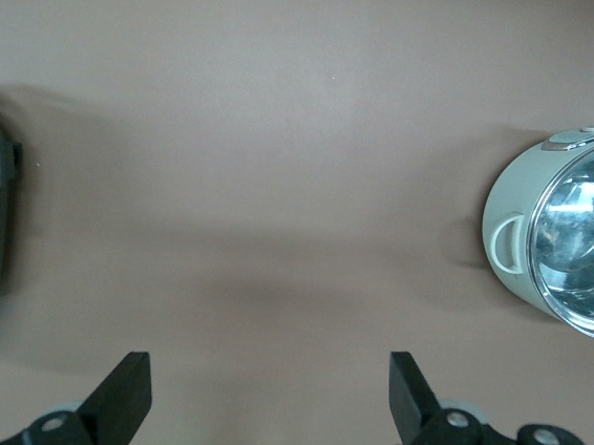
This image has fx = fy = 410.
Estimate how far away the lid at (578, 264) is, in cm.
48.9
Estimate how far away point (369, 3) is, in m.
0.545
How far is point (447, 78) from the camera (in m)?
0.562
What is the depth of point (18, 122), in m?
0.571
